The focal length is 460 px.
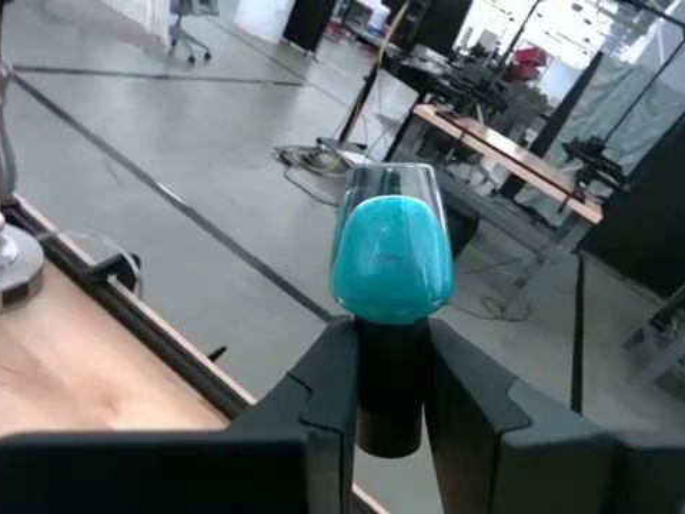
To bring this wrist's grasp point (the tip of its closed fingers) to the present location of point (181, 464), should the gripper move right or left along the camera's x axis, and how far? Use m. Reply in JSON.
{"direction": "left", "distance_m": 0.023}

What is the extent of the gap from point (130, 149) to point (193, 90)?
1495 mm

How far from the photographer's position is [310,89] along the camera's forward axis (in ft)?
17.411

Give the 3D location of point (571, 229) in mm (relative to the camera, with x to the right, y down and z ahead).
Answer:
(1522, -183, 3038)

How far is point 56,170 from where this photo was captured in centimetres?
235.3

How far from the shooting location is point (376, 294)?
8.6 centimetres

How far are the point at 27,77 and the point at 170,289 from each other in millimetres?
2113

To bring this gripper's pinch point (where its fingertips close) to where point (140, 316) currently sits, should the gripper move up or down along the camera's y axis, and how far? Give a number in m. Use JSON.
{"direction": "down", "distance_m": 0.054}

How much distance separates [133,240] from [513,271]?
9.783 ft

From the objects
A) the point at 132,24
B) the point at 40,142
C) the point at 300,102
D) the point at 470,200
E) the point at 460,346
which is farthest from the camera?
the point at 300,102

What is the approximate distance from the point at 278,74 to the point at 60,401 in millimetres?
5441

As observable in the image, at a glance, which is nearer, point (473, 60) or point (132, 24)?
point (132, 24)

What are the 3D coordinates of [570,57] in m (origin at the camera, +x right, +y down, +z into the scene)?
(1.944, -1.698, 3.897)

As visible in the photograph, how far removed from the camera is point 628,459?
3.6cm

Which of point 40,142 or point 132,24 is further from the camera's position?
point 40,142

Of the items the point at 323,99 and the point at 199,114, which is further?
the point at 323,99

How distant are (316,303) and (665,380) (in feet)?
9.426

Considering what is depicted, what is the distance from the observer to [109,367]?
19.79 inches

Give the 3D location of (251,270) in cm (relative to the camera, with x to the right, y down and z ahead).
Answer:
(-46.8, 7.1, 238.5)

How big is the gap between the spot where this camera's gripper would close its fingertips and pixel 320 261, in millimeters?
2642

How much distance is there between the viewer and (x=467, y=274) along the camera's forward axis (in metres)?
3.475

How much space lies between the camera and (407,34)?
10.765ft

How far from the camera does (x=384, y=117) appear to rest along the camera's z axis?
13.837 feet

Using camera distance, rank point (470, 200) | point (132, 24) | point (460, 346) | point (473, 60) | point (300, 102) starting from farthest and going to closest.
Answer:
point (300, 102)
point (473, 60)
point (470, 200)
point (132, 24)
point (460, 346)

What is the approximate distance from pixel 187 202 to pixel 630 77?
12.149 feet

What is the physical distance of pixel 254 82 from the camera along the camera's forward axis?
202.03 inches

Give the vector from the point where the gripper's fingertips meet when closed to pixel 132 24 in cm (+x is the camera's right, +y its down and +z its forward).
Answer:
(-18.5, -21.1, 27.0)
